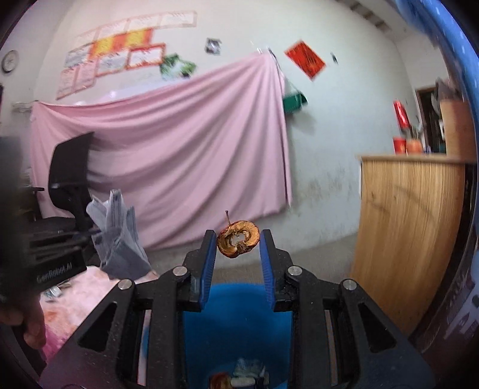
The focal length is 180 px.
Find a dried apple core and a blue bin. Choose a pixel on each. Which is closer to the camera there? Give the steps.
Dried apple core: pixel (237, 243), depth ≈ 12.0 cm
Blue bin: pixel (236, 323), depth ≈ 32.7 cm
Comparison: 12.0 < 32.7
Answer: dried apple core
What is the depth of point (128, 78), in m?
0.899
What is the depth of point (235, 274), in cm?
110.6
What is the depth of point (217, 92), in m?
1.021
